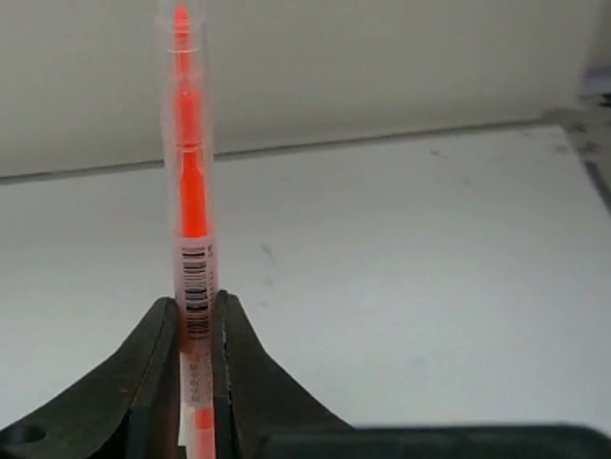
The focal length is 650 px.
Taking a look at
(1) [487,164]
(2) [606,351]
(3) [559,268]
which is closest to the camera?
(2) [606,351]

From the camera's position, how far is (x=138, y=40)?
532mm

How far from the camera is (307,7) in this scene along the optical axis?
52.4 cm

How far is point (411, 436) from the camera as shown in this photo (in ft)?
0.12

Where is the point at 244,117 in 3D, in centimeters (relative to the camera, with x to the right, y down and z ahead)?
(-5.7, -10.4, 59.8)

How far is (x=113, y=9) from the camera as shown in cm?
51.0

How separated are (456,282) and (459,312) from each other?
0.088 ft

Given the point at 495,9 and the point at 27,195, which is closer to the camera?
the point at 495,9

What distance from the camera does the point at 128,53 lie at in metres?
0.54

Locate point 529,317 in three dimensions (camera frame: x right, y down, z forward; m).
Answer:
(0.149, 0.059, 0.456)

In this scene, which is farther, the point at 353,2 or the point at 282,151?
the point at 282,151

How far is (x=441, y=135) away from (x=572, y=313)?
208mm

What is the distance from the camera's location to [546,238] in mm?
504

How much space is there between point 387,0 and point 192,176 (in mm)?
440

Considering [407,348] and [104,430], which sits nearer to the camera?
[104,430]

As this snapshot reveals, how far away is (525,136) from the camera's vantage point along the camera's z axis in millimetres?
588

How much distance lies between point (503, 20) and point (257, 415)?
528 mm

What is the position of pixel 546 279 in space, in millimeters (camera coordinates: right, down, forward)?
(167, 35, 477)

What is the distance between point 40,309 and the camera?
19.33 inches

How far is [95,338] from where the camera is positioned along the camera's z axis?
46.7 centimetres

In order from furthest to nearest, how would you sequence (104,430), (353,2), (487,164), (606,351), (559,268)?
(487,164) → (353,2) → (559,268) → (606,351) → (104,430)

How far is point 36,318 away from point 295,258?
0.21 meters

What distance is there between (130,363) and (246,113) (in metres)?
0.51
